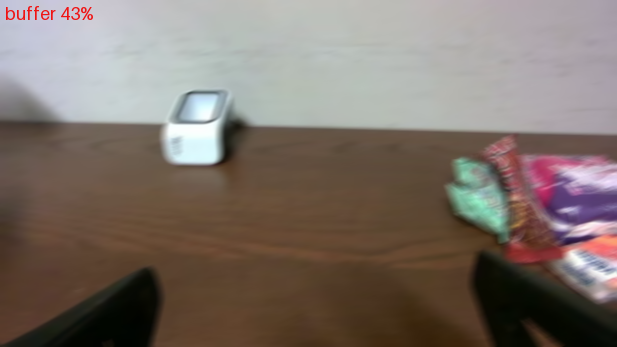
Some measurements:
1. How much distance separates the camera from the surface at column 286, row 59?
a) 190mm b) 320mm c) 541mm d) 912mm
c) 541mm
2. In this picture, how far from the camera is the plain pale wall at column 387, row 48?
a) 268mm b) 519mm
b) 519mm
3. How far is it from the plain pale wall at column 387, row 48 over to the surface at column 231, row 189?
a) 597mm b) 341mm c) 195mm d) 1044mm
b) 341mm
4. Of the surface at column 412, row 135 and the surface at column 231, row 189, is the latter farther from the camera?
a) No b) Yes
a) No
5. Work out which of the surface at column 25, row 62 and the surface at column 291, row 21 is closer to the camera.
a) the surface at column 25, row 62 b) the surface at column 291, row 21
b) the surface at column 291, row 21
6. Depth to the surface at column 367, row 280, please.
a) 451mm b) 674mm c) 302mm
c) 302mm
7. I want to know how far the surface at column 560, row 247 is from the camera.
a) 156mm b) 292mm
b) 292mm
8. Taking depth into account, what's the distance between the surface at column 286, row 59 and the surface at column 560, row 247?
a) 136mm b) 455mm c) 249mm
b) 455mm
